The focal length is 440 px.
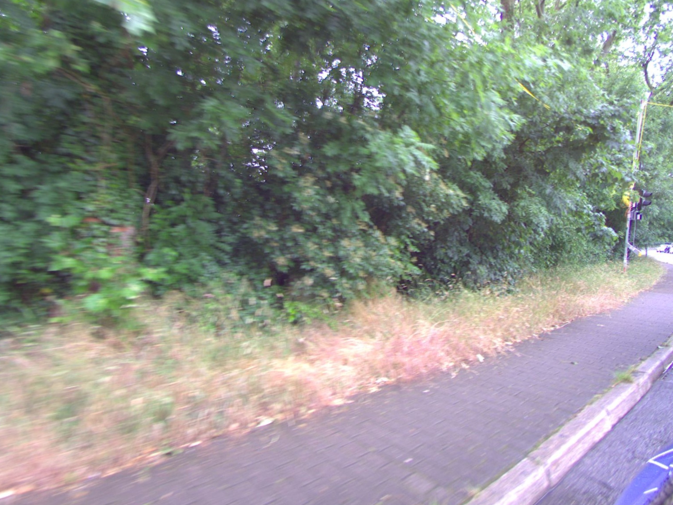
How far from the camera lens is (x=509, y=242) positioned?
953 cm

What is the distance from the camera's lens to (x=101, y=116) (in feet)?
13.6

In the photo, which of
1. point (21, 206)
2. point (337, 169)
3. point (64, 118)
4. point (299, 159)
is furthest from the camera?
point (299, 159)

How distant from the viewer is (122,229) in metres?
4.30

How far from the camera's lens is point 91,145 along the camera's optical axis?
4.05 meters

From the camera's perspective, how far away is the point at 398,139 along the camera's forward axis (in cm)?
405

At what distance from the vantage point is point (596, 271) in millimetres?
12693

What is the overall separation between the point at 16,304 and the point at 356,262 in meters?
3.44

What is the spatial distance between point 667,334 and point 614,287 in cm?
425

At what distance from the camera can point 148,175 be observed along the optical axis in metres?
5.03

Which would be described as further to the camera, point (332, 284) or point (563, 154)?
point (563, 154)

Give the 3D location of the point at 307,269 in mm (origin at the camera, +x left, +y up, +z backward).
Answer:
(394, -222, -5880)

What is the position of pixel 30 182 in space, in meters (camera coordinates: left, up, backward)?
(2.82, 0.62, -3.88)

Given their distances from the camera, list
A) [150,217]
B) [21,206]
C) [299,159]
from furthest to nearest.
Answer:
[299,159], [150,217], [21,206]

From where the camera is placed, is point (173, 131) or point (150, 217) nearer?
point (173, 131)

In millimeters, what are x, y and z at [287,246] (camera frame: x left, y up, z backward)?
(625, 78, -5564)

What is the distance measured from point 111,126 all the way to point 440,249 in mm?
5828

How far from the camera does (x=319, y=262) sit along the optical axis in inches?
193

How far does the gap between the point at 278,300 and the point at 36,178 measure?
9.79 ft

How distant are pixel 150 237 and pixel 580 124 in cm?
727

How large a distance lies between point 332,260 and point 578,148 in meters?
5.08

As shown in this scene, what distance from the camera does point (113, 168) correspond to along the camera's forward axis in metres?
4.22
